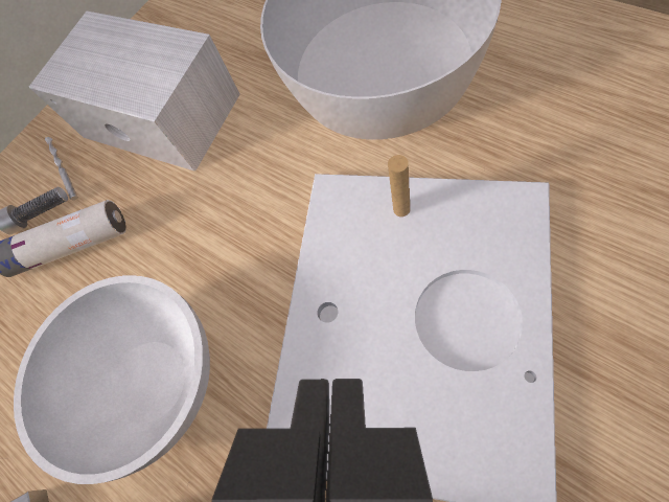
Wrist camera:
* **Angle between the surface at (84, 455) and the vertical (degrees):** 28°
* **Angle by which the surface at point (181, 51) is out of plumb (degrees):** 90°
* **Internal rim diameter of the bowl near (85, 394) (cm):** 8.1 centimeters
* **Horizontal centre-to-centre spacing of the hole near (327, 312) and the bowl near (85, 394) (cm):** 9.6 centimeters
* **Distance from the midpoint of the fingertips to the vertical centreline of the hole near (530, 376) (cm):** 7.4 centimeters
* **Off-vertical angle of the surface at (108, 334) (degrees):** 44°
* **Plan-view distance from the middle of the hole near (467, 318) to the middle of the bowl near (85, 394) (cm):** 15.8 centimeters
